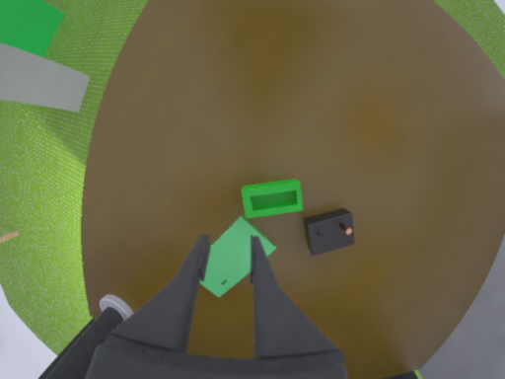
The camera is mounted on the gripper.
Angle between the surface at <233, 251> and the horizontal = 0 degrees
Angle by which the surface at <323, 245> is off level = 0 degrees
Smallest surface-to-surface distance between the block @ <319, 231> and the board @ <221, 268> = 0.05 m
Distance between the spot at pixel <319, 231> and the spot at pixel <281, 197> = 0.07 m
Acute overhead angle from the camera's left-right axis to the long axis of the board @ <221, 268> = 47 degrees
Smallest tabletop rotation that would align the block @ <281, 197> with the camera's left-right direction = 8 degrees
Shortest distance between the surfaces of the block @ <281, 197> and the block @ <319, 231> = 0.02 m
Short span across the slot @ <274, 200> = 0.02 m
